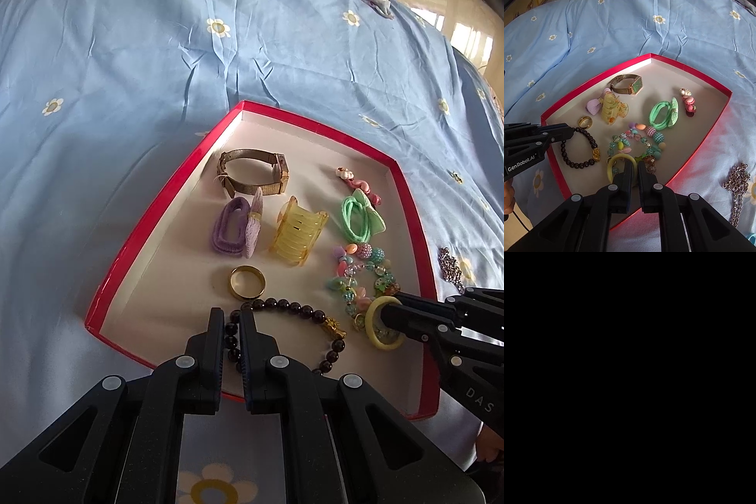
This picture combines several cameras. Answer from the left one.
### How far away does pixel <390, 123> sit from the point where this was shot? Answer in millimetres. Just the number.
373

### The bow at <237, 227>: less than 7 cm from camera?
no

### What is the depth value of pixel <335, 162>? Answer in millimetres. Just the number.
255

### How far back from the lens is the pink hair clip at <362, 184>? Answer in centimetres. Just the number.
22.0

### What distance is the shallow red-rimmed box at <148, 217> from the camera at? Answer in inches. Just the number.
5.1

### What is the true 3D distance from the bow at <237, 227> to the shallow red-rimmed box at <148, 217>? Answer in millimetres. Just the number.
57

